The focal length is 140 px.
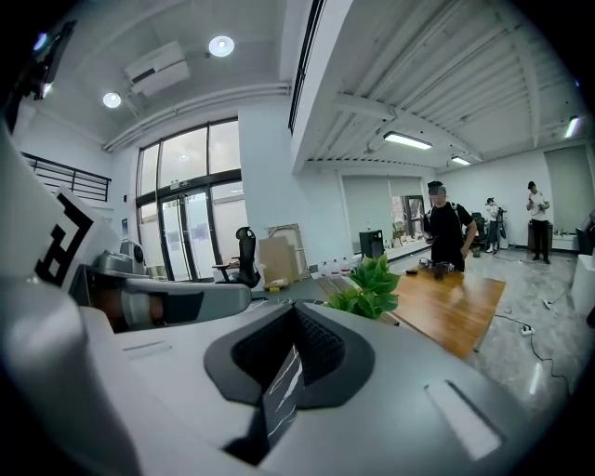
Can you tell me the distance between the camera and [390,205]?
376.7 centimetres

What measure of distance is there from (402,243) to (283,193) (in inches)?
156.32

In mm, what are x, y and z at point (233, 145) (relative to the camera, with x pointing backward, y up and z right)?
(-3105, 2369, -1659)

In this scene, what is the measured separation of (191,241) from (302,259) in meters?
2.908

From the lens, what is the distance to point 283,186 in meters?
3.140

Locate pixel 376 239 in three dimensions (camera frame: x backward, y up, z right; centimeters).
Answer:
(-301.6, -7.3, 185.2)

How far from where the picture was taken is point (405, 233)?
12.923ft

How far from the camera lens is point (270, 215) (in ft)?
10.277

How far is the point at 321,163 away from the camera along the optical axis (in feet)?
10.596

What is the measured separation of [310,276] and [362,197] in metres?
2.509

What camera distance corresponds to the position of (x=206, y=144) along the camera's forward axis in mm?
2981

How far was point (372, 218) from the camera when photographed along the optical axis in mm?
3648

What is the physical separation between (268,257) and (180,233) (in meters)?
2.492

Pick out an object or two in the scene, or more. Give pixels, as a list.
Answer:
- plant (367, 284)

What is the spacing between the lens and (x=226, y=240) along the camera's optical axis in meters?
3.306
